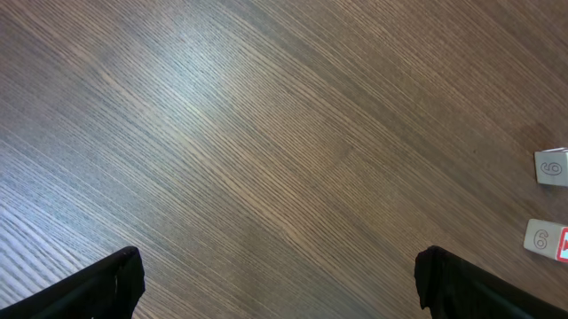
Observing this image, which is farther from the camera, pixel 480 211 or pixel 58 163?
pixel 480 211

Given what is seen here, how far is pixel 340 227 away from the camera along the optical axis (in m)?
0.254

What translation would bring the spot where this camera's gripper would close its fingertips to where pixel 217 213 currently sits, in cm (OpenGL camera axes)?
(-5.6, -1.1, -14.9)

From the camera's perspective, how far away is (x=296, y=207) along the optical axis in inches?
9.85

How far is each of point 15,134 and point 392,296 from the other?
346mm

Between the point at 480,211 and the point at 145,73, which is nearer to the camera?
the point at 145,73

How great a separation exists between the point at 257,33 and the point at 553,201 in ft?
1.047

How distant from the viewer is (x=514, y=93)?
26.7 centimetres

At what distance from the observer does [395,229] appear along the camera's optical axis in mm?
259

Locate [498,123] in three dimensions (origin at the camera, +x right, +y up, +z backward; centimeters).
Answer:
(19.9, 3.4, -26.6)

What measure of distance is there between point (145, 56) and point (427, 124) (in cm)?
25.0

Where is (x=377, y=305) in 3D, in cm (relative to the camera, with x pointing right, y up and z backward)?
(8.3, -13.2, -26.0)

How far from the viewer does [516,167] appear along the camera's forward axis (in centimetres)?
27.0

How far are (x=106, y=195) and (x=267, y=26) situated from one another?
7.64 inches

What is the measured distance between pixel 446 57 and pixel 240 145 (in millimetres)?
203

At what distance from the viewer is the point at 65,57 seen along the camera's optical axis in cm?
22.9

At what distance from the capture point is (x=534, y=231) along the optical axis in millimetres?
265

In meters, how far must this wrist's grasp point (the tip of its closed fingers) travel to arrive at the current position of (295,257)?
0.164

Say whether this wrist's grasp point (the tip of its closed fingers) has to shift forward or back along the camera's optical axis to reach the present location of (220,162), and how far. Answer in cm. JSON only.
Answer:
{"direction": "forward", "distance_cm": 14.7}

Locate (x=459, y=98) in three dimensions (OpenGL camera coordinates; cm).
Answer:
(15.9, 5.7, -26.2)

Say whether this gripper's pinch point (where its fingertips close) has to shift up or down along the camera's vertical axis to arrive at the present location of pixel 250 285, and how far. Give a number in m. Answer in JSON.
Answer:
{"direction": "down", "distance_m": 0.075}

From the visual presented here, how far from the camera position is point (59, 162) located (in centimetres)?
23.0

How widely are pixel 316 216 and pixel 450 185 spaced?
0.128 m

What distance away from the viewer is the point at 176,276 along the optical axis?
0.794ft

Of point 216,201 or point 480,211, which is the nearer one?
point 216,201
